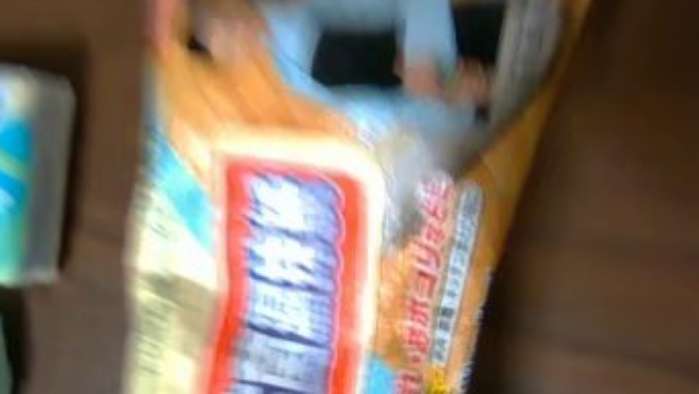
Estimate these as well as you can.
The distance between the lens and pixel (221, 337) is 18.8 centimetres.
From the lens, pixel (219, 262) is about 18.8 centimetres away.
The depth at pixel (54, 176) is 22.9 centimetres.
The camera sees pixel (201, 150) at a depth of 18.4 centimetres.
